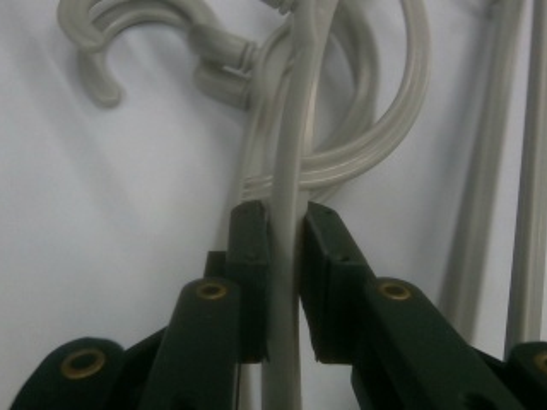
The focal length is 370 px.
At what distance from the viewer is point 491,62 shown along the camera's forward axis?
0.683 ft

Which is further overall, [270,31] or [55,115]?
[270,31]

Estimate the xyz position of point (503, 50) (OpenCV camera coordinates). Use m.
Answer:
(0.123, -0.083, 0.208)

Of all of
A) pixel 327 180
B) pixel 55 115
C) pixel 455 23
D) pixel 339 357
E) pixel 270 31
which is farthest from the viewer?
pixel 455 23

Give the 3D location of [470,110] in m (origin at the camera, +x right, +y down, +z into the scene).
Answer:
(0.100, -0.048, 0.196)

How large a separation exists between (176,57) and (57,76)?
53 millimetres

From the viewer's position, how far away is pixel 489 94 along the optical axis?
201 millimetres

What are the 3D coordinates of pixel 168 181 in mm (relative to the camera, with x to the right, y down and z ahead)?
(-44, -10, 153)

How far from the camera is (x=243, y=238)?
84 mm

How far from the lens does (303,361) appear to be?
14.0cm

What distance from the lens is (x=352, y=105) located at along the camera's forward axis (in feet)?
0.546

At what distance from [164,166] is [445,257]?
129 millimetres

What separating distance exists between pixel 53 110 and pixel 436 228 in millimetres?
176

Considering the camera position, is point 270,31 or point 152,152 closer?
point 152,152

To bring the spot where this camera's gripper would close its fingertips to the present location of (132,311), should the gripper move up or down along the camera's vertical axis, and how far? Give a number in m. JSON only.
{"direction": "down", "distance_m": 0.034}

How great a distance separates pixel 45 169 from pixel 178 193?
0.055 meters

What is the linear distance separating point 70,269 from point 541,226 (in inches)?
8.22

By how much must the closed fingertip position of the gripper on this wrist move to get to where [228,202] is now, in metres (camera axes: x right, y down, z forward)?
(-0.019, -0.008, 0.042)

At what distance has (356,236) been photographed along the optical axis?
16.4cm

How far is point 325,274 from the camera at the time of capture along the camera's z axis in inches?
2.98

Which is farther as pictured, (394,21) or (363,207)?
(394,21)

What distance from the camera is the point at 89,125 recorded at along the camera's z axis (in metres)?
0.153

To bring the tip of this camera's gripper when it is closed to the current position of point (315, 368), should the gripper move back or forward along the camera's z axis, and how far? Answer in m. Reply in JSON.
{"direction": "forward", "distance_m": 0.029}

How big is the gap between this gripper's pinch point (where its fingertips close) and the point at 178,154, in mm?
67

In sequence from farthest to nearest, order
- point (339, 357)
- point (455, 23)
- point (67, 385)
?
point (455, 23) → point (339, 357) → point (67, 385)

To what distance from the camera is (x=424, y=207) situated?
0.175m

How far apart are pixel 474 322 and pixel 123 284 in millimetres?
146
